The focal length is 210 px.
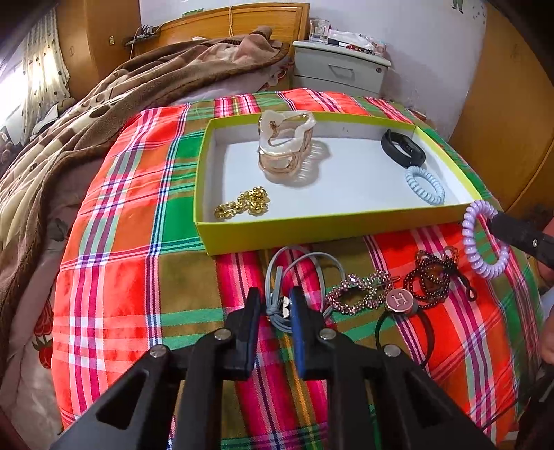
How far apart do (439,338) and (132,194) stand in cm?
29.3

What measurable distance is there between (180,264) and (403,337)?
160 millimetres

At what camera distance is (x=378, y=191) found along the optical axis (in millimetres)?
179

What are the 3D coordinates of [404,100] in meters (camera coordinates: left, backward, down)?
(-0.725, -0.831, -0.767)

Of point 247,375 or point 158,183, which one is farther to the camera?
point 158,183

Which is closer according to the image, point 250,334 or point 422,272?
point 250,334

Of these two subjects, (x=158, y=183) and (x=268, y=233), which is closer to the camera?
(x=268, y=233)

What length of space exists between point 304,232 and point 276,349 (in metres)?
0.07

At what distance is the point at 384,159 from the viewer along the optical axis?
212 mm

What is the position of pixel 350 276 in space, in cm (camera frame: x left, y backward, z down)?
(-4.9, -12.9, 2.4)

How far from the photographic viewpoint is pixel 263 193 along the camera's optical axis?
0.17 m

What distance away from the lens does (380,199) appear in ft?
0.57

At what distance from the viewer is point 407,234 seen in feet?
0.52

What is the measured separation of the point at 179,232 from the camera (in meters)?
0.15

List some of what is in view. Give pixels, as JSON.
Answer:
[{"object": "grey cord", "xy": [277, 273]}]

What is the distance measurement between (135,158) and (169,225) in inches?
5.28

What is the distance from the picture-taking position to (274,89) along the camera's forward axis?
27.51 inches

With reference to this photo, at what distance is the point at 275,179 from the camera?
18.0 cm
